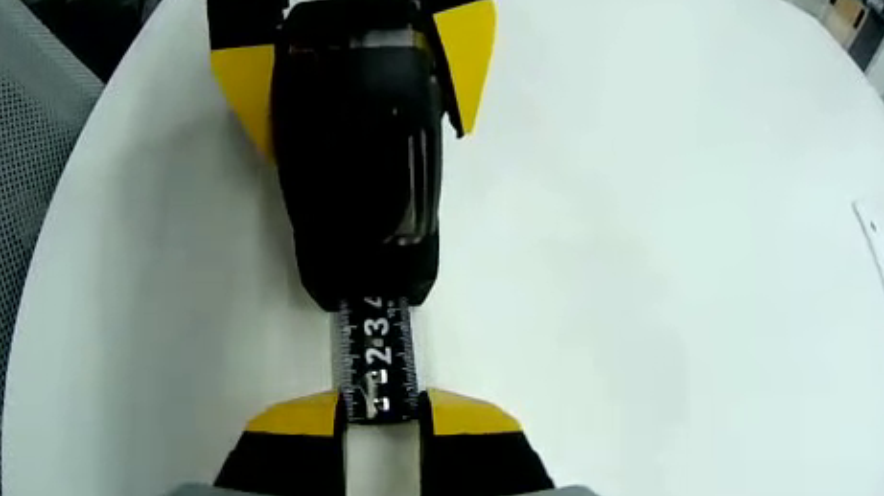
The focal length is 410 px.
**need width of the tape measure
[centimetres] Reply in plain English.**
The true width of the tape measure is 2.3cm.

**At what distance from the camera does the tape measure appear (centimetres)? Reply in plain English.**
Seen from the camera, the tape measure lies at a depth of 11.2cm.

